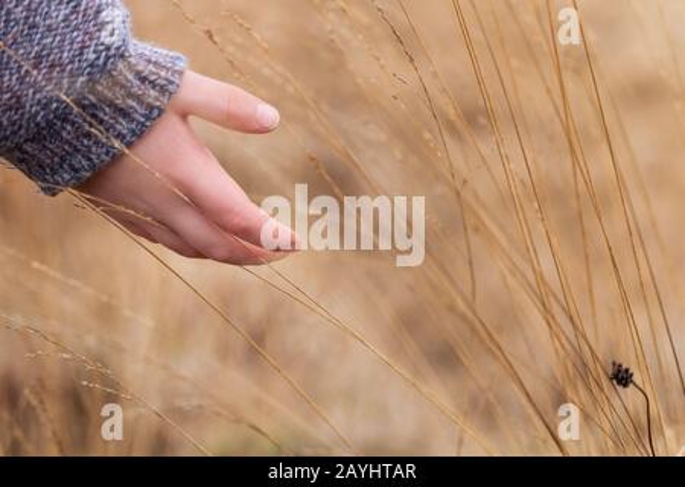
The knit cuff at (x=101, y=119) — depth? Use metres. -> 0.825 metres from the camera.
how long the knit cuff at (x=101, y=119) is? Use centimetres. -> Maybe 8.5 centimetres.
